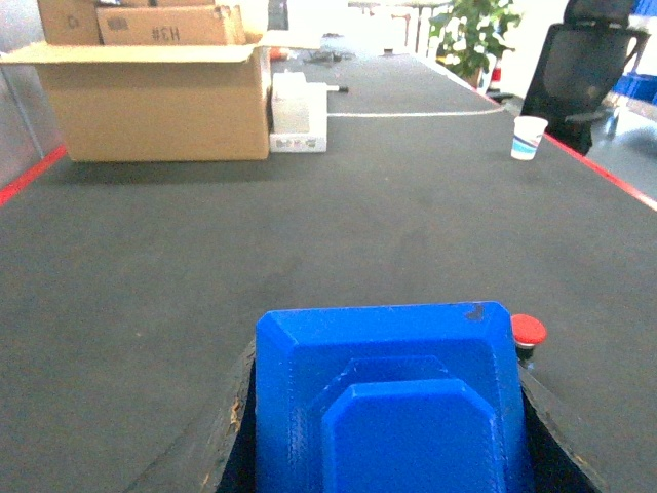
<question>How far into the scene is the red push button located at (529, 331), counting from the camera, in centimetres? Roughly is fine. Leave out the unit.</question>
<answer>43</answer>
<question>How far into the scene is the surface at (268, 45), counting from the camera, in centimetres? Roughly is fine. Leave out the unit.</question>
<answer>85</answer>
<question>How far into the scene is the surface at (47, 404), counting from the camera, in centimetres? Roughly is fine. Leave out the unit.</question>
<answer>44</answer>
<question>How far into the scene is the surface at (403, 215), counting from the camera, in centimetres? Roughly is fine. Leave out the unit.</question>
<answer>79</answer>
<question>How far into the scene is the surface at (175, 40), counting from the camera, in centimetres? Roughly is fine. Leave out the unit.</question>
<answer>86</answer>
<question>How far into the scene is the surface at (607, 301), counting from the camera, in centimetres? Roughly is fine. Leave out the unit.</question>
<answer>59</answer>
